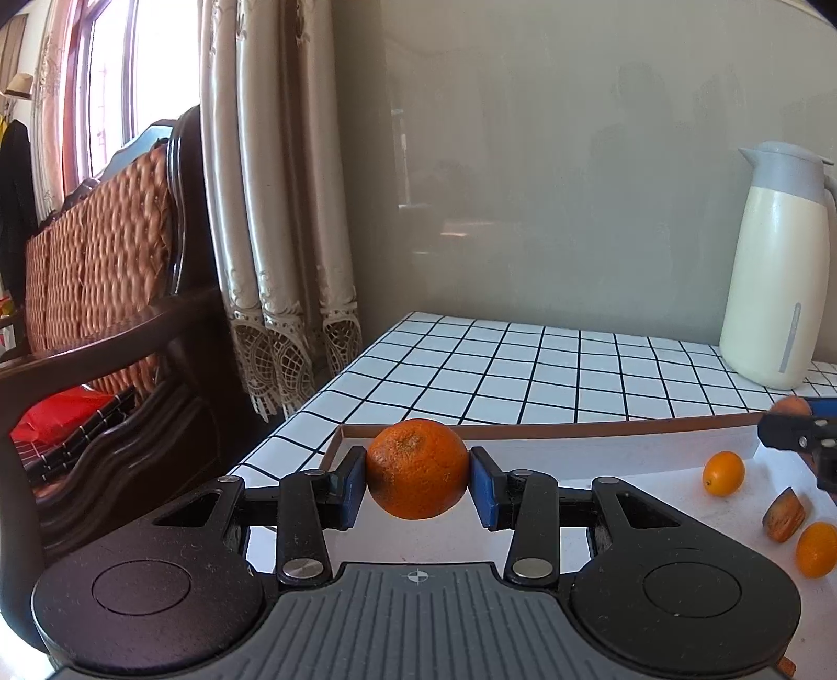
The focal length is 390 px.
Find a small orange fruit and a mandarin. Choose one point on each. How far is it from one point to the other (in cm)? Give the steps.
Small orange fruit: at (725, 468), depth ≈ 19.4 cm
Mandarin: at (417, 461), depth ≈ 13.1 cm
Difference in the image plane ≈ 20.8 cm
Depth difference = 19.4 − 13.1 = 6.3 cm
Straight-line distance = √(difference in the image plane² + depth difference²) = √(20.8² + 6.3²) = 21.7 cm
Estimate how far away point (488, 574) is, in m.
0.060
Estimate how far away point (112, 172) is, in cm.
64.2
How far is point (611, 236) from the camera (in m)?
0.445
